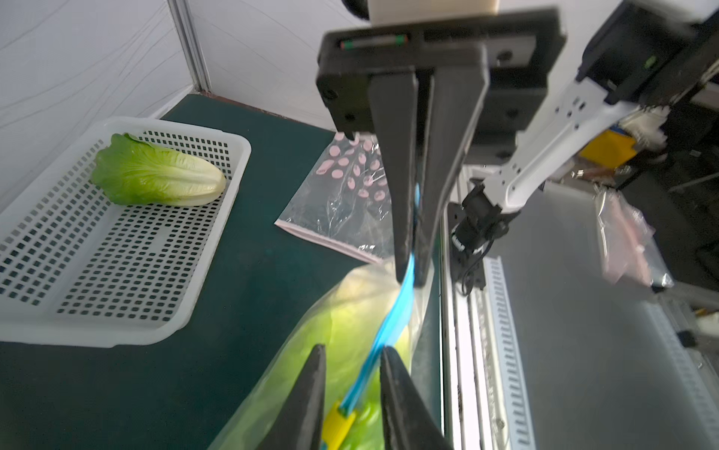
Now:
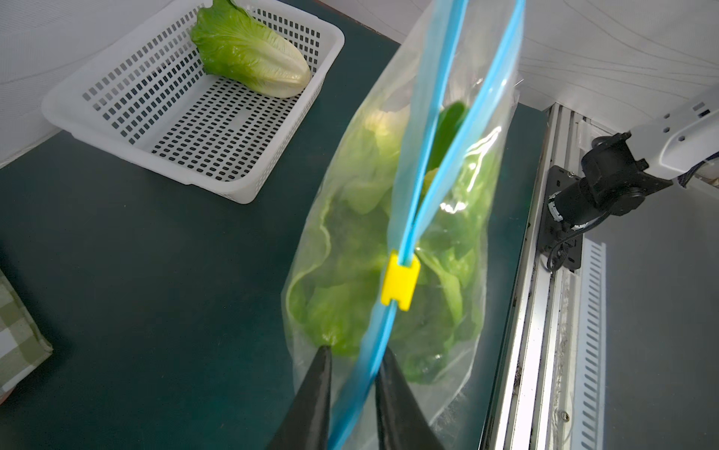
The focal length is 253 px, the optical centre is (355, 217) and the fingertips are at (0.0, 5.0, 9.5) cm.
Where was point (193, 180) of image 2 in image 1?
[118, 340]
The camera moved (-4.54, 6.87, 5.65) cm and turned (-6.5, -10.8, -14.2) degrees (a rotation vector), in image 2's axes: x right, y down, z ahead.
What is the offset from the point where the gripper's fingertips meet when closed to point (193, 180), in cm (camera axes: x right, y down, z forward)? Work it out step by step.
In image 1: (118, 340)
Lens distortion: small, but non-square pixels can throw off triangulation
Depth by eye ≈ 27.3 cm
Right of the camera ≈ -17.6 cm
Down from the camera ≈ -3.7 cm
From the fingertips = (right, down, depth) - fingertips = (-17.6, -3.7, 27.3) - (0.0, 5.0, 9.5) = (-17.6, -8.7, 17.8) cm
Is that point where the fingertips would close? no
